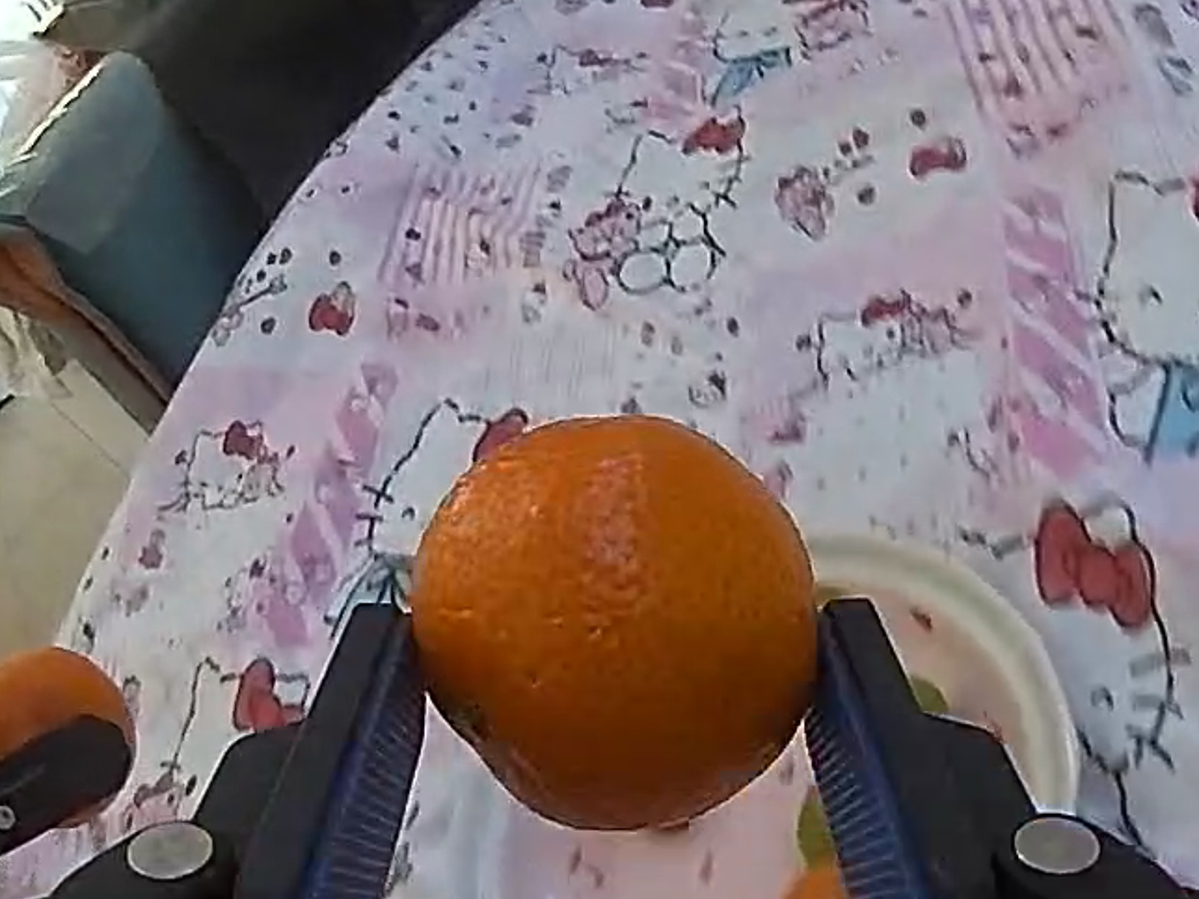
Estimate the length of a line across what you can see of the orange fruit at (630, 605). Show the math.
True size ≈ 4.1 cm
Opposite edges: (469, 742), (768, 490)
Size in pixels = √((768 - 469)² + (742 - 490)²) = 391 px
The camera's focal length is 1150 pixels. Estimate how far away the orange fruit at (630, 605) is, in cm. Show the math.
Distance = focal length × true size / size in pixels = 1150 × 4.1 / 391 = 12.1 cm
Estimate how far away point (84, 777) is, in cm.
21.4
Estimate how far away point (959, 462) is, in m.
0.37
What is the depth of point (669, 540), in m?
0.11
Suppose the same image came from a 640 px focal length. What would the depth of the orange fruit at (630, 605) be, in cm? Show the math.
Distance = focal length × true size / size in pixels = 640 × 4.1 / 391 = 6.7 cm
